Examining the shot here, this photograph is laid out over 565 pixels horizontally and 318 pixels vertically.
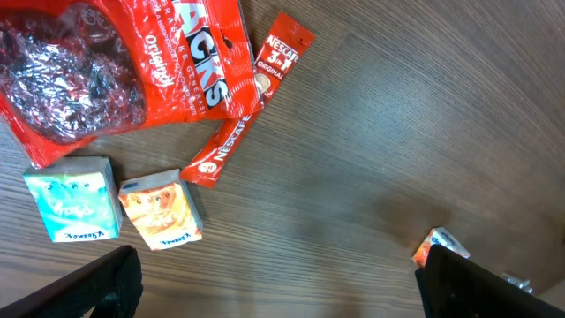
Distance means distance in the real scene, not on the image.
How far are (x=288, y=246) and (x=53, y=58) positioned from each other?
300mm

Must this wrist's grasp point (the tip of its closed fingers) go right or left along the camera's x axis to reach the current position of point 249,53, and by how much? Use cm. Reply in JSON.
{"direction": "left", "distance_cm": 2.2}

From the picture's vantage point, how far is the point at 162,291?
13.93 inches

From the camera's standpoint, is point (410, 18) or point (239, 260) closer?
point (410, 18)

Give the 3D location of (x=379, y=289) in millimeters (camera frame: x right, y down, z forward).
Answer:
(170, 231, 506)

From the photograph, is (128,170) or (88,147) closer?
(88,147)

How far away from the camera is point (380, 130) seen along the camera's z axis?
0.955 feet

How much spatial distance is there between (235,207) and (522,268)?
2.277 ft

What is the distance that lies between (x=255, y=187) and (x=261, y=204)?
26mm

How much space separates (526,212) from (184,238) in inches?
21.49

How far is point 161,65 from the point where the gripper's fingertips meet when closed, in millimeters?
136

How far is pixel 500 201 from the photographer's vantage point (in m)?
0.436

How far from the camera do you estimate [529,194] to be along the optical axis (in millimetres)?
446

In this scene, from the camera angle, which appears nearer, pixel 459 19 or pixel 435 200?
pixel 459 19

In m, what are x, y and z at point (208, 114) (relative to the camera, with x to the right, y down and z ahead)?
(-0.053, -0.032, 0.205)

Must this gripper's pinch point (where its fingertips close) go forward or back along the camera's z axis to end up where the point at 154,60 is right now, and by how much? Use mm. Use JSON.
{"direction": "forward", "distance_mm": 72}

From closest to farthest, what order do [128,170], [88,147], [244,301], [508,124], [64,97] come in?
[64,97]
[88,147]
[128,170]
[508,124]
[244,301]

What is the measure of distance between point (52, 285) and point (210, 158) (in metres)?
0.173

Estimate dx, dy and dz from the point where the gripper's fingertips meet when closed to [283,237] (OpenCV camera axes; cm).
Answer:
(0.1, 6.2, 25.7)

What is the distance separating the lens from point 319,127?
0.270 metres

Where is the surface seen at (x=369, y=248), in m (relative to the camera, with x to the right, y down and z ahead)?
(0.126, 0.131, 0.419)

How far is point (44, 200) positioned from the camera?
0.214 m

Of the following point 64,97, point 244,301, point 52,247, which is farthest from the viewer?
point 244,301

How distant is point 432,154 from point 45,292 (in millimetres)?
353

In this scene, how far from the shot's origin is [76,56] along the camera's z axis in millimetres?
153

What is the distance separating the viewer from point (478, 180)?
388 millimetres

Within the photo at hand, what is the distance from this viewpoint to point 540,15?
0.260m
